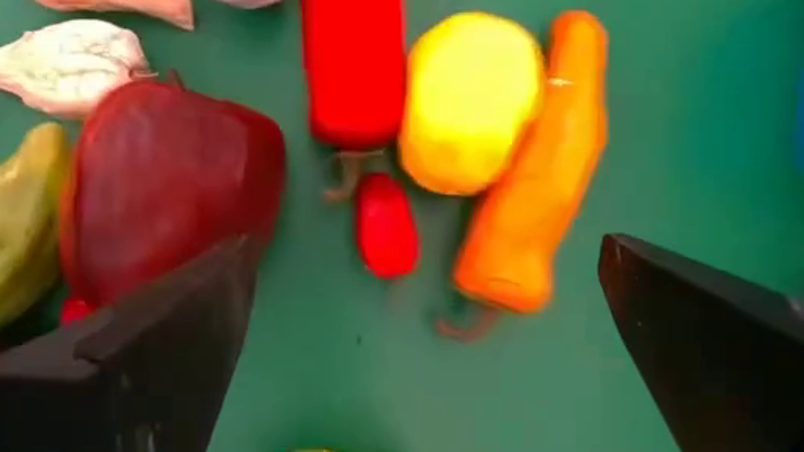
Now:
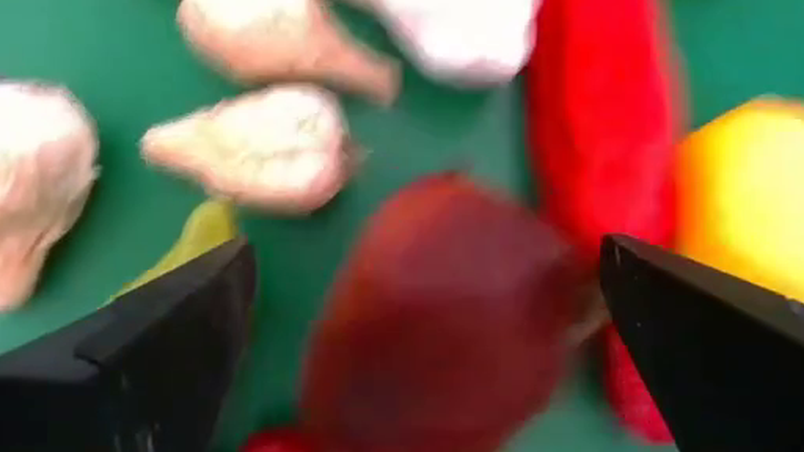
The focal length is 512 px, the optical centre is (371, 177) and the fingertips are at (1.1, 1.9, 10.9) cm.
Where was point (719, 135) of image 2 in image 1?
[428, 41]
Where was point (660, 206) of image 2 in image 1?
[386, 100]
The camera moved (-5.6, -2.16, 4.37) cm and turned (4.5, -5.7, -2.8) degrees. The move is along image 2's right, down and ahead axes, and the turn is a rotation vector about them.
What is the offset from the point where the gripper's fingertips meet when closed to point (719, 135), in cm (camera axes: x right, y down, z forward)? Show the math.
Same point in image 1: (428, 41)
Lens distortion: small
Without the rotation = (428, 41) rotated by (-4.5, 5.7, 2.8) degrees = (485, 86)
Shift in x = 485 - 719 = -234 px
Pixels from centre = 485 - 371 = 114 px
Depth = (focal length * move right - pixels from centre * move ahead) / shift = (512 * (-5.6) - 114 * 4.37) / (-234) = (-2867.2 - 498.18) / (-234) = -3365.38 / (-234) = 14.4 cm
Right of the camera = (x - centre x) * depth / focal length = (719 - 371) * 14.4 / 512 = 9.8 cm
Down from the camera = (y - centre y) * depth / focal length = (135 - 177) * 14.4 / 512 = -1.2 cm
Offset = (right, down, depth) - fingertips = (9.8, -1.2, 14.4) - (1.1, 1.9, 10.9) = (8.7, -3.1, 3.5) cm
Between the fingers? no
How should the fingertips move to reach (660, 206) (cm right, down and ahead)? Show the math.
Same point in image 1: (386, 100)
Lens distortion: small
Without the rotation = (386, 100) rotated by (-4.5, 5.7, 2.8) degrees = (440, 142)
Shift in x = 440 - 660 = -220 px
Pixels from centre = 440 - 371 = 69 px
Depth = (focal length * move right - pixels from centre * move ahead) / shift = (512 * (-5.6) - 69 * 4.37) / (-220) = (-2867.2 - 301.53) / (-220) = -3168.73 / (-220) = 14.4 cm
Right of the camera = (x - centre x) * depth / focal length = (660 - 371) * 14.4 / 512 = 8.1 cm
Down from the camera = (y - centre y) * depth / focal length = (206 - 177) * 14.4 / 512 = 0.8 cm
Offset = (right, down, depth) - fingertips = (8.1, 0.8, 14.4) - (1.1, 1.9, 10.9) = (7.0, -1.1, 3.5) cm
Between the fingers? no
